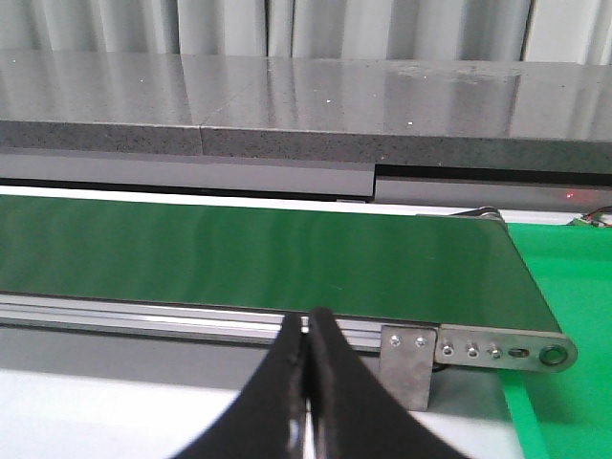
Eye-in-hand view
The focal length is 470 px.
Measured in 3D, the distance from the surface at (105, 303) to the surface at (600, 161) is 55 centimetres.
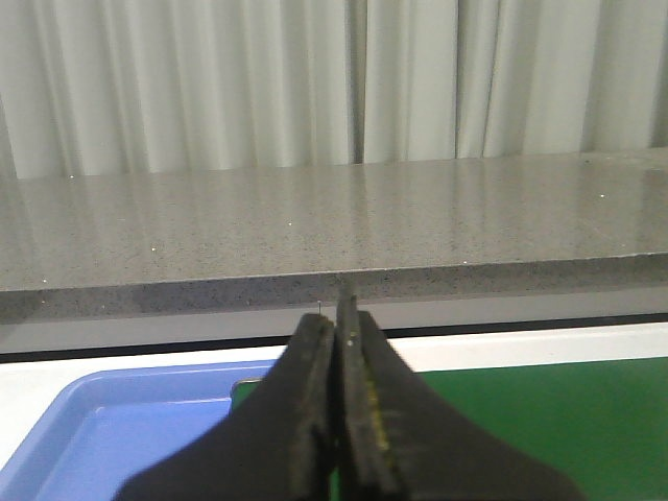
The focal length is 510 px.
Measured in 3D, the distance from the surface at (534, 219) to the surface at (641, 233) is 14 centimetres.
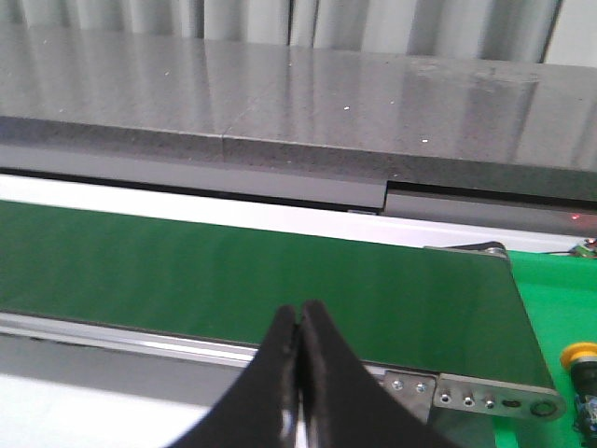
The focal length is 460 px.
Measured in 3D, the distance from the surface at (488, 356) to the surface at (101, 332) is 28 centimetres.
